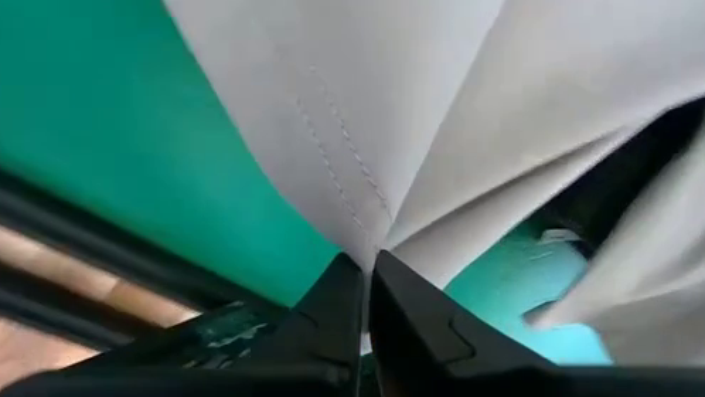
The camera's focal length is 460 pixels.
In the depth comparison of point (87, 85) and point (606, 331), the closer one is point (87, 85).
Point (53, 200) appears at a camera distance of 23 centimetres.
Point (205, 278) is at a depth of 27 centimetres.
